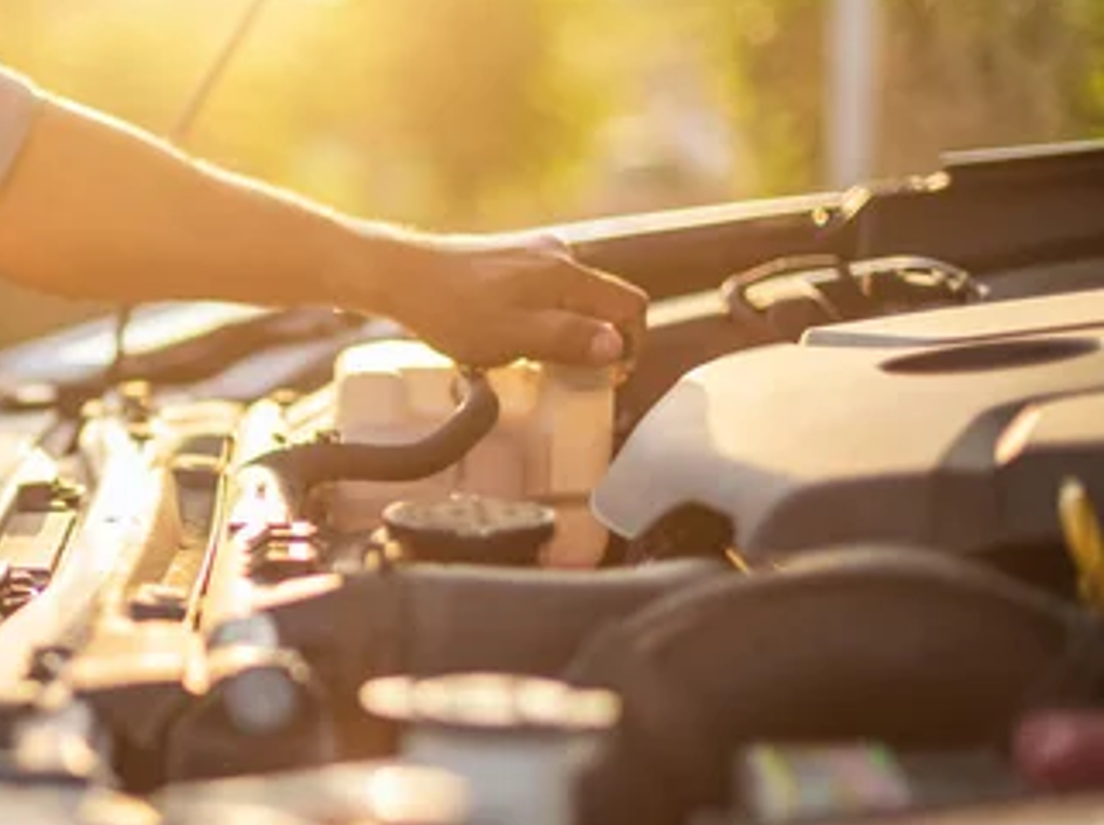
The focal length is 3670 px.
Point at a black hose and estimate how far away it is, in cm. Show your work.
Pixel: (386, 458)
Edges: (280, 482), (500, 414)
Span in pixels = √((500 - 280)² + (482 - 414)²) = 230 px
True span ≈ 10.6 cm
Depth = focal length · true span / span in pixels = 3670 · 10.6 / 230 = 169.1 cm
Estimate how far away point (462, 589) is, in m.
1.43
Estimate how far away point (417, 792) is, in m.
1.25
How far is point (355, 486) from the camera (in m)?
1.72
